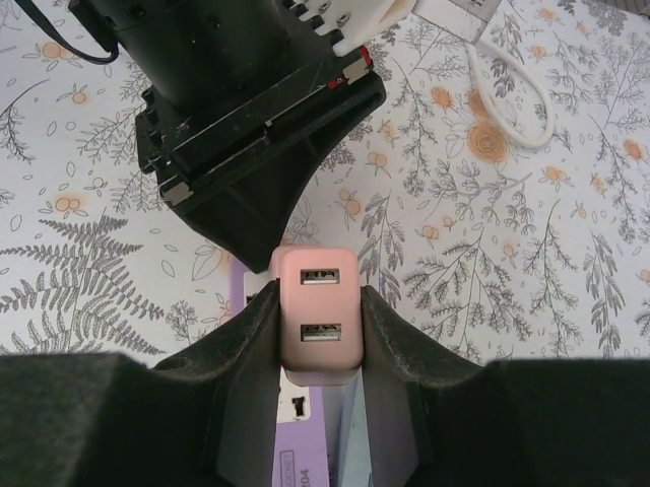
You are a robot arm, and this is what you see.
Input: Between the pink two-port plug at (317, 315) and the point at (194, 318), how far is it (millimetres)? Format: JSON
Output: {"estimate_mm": 151}
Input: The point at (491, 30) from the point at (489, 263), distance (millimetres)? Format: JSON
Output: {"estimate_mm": 243}
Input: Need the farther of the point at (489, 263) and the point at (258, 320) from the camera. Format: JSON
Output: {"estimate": "point at (489, 263)"}
